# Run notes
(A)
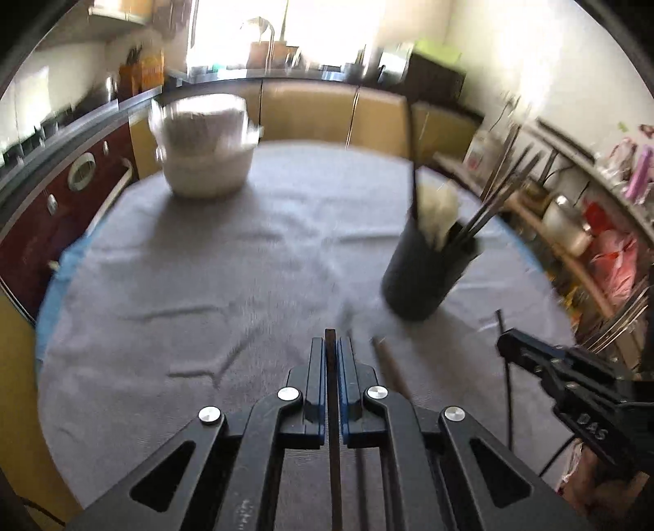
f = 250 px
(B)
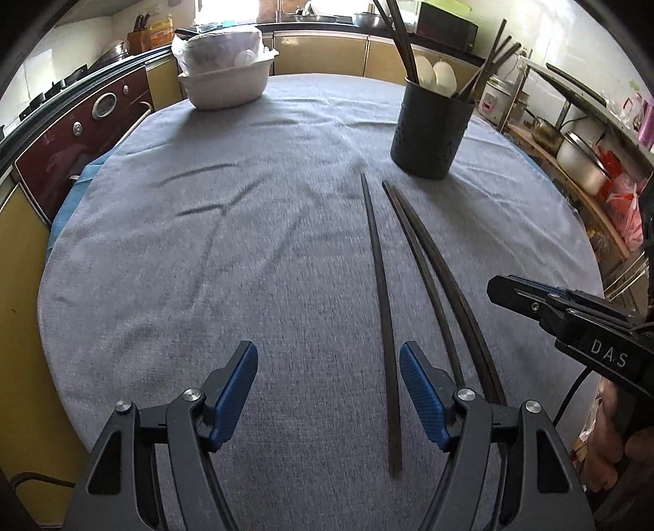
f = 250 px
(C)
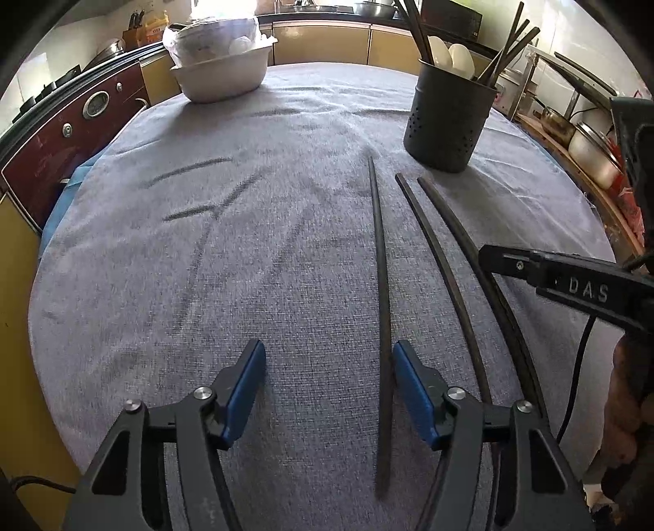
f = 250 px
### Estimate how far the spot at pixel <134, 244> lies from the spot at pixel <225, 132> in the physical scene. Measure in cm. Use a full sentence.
The Euclidean distance from the spot at pixel <225, 132> to the spot at pixel <134, 244> measures 17.4 centimeters.

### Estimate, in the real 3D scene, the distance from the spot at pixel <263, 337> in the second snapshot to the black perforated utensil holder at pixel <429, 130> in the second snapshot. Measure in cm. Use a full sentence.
The straight-line distance between the spot at pixel <263, 337> in the second snapshot and the black perforated utensil holder at pixel <429, 130> in the second snapshot is 23.9 centimeters.

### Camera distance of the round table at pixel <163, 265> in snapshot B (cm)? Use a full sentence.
The round table at pixel <163, 265> in snapshot B lies at roughly 16.8 centimeters from the camera.

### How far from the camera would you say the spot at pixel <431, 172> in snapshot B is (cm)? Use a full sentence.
The camera's distance to the spot at pixel <431, 172> in snapshot B comes out to 24.2 centimeters.

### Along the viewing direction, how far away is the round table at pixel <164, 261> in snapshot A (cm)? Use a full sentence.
The round table at pixel <164, 261> in snapshot A is at a depth of 27.4 centimeters.

